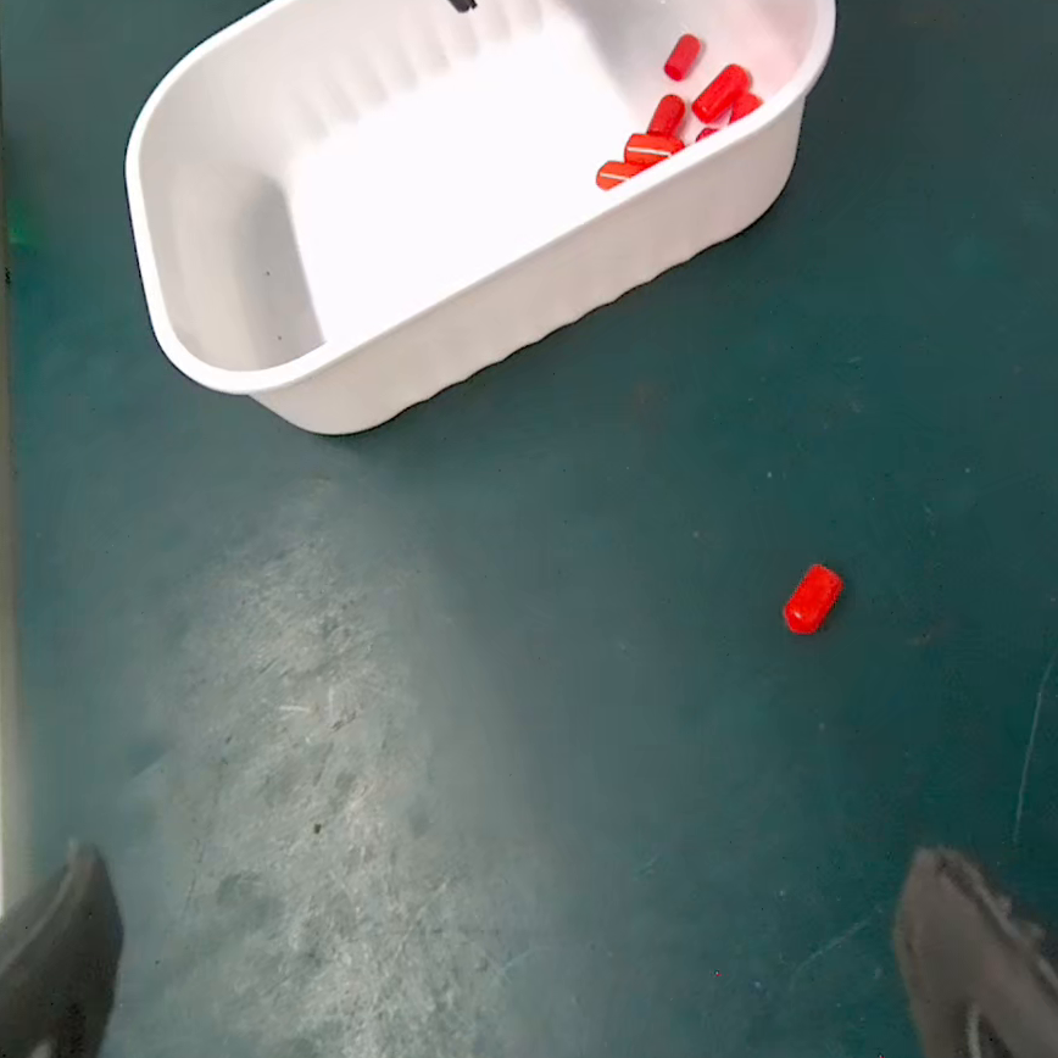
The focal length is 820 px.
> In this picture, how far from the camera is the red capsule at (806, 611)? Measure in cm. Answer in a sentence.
It's about 25cm away.
